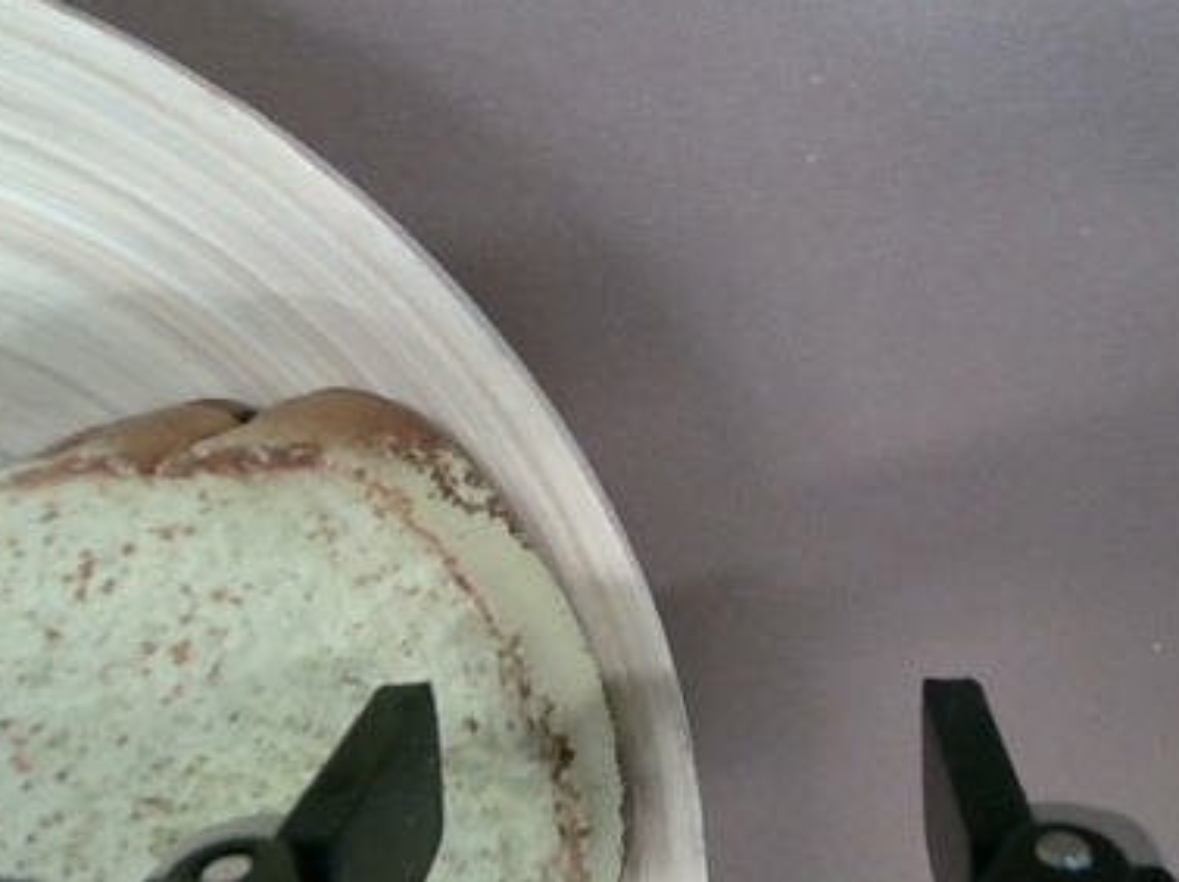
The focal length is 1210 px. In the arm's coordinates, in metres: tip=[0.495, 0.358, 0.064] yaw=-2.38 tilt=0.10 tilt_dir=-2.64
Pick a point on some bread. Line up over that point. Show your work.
Bread: at (101, 693)
Going straight down, the gripper lands at: (674, 665)
Gap right in the image ≈ -0.083 m
Gap up in the image ≈ 0.002 m
Image right, in the arm's axes = (cos(yaw), sin(yaw)) = (cos(-2.38), sin(-2.38)) = (-0.724, -0.690)
Image up, in the arm's axes = (-sin(yaw), cos(yaw)) = (0.690, -0.724)
Move = gap right · image right + gap up · image up = -0.083 · (-0.724, -0.690) + 0.002 · (0.690, -0.724) = (0.061, 0.056) m
Goal = tip + move = (0.495, 0.358) + (0.061, 0.056) = (0.556, 0.414) m
Length of the move = √(0.061² + 0.056²) = 0.083 m
Lined up already (within 0.02 m)? 0.083 ≥ 0.02, so no
